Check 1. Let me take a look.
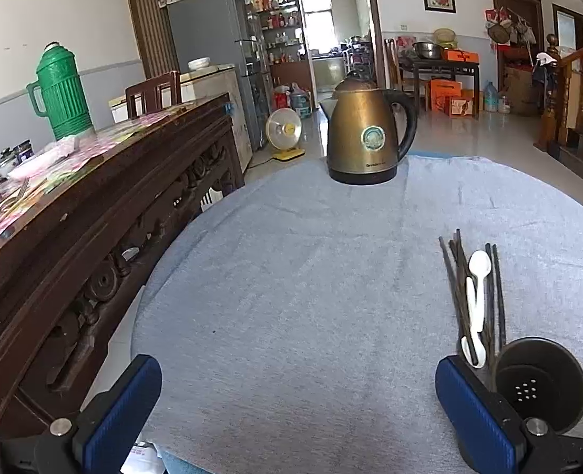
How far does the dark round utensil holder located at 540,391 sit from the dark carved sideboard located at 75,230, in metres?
0.493 meters
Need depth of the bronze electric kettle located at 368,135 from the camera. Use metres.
0.633 meters
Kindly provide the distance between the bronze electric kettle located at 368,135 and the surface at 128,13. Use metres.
2.344 meters
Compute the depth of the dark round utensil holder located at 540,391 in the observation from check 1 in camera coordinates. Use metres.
0.175 meters
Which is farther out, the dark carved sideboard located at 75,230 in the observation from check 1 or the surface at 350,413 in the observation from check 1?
the dark carved sideboard located at 75,230 in the observation from check 1
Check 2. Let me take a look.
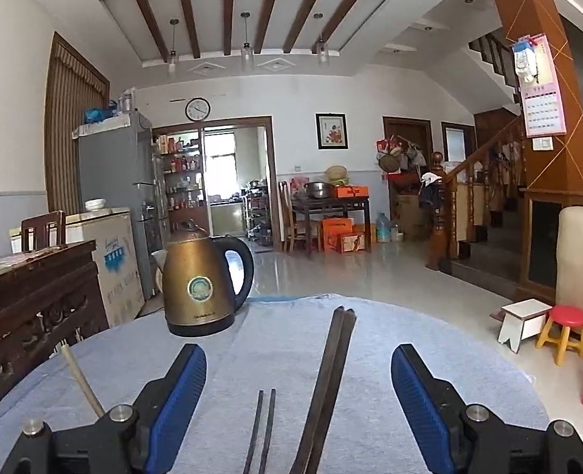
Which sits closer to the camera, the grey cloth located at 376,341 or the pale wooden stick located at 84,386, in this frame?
the pale wooden stick
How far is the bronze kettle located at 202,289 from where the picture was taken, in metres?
0.632 meters
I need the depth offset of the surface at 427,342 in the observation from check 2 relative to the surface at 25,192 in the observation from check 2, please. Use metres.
-1.183 meters
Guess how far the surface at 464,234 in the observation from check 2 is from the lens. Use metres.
3.071 meters
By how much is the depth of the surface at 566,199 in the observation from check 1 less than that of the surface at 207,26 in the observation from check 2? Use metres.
2.461 meters
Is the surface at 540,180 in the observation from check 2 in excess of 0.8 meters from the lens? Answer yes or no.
yes
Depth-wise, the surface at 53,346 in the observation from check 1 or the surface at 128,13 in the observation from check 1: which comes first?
the surface at 53,346 in the observation from check 1
